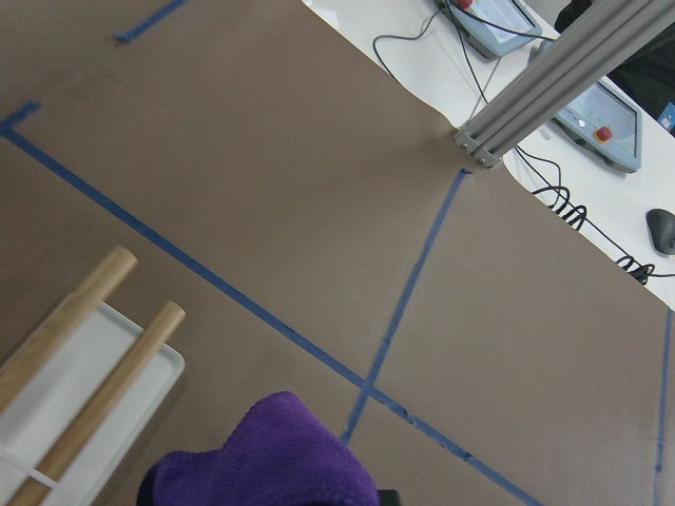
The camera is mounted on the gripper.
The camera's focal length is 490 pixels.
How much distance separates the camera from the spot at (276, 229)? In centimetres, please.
52.4 centimeters

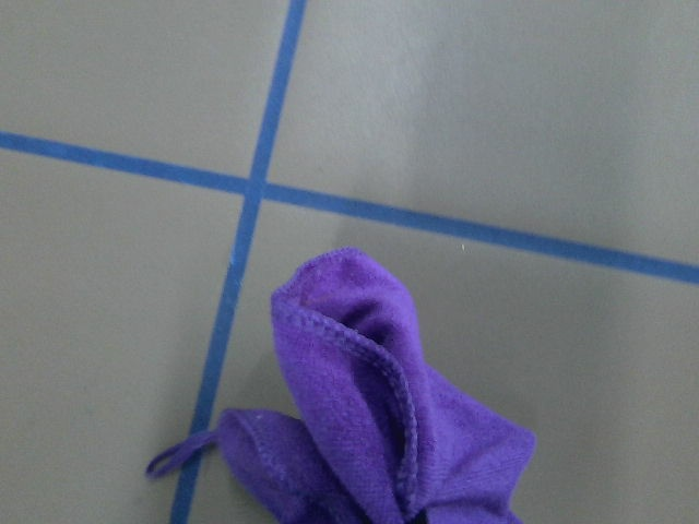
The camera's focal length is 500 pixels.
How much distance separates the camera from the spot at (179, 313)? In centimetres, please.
28.5 centimeters

